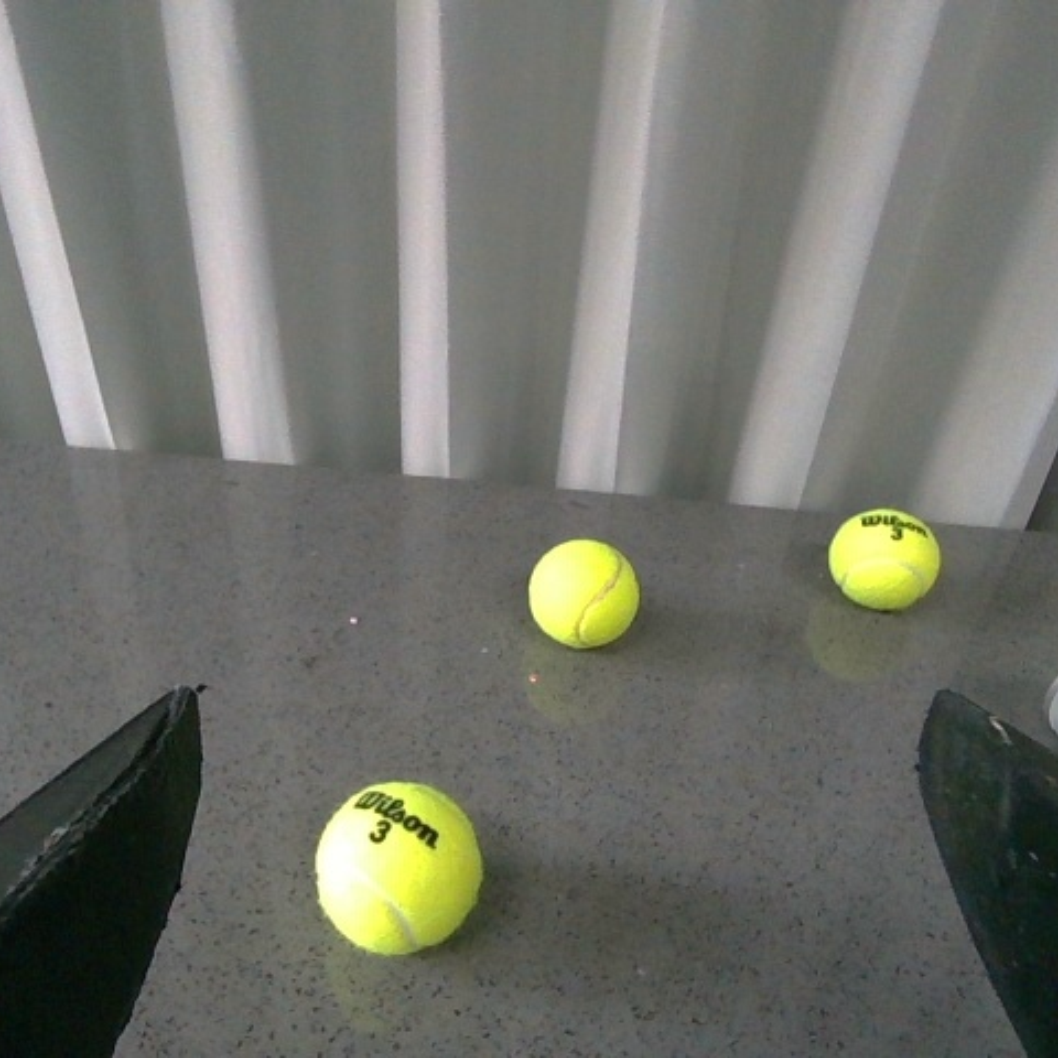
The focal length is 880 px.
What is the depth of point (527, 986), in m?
0.356
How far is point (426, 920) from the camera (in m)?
0.340
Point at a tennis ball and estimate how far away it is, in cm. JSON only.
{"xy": [397, 849], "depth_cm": 34.2}
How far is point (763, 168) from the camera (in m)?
0.603
